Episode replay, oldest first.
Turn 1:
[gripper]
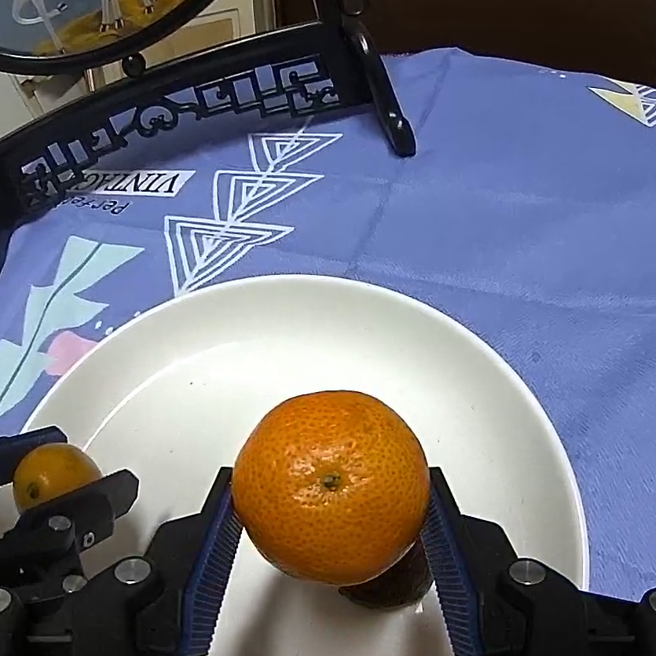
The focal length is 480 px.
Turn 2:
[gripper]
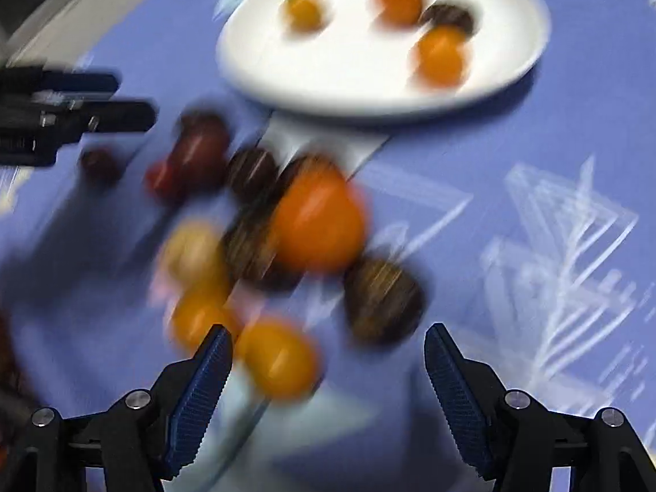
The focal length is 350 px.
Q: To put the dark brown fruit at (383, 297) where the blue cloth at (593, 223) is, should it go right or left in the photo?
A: Right.
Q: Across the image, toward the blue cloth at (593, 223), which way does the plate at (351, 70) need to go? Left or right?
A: Right.
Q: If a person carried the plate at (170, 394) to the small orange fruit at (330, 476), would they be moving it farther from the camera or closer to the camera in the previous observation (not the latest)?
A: Closer.
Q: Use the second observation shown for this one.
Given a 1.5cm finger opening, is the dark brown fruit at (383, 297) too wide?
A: Yes.
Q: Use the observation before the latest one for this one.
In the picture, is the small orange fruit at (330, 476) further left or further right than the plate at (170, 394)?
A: Right.
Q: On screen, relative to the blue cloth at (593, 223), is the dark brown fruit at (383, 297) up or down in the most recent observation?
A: Down.
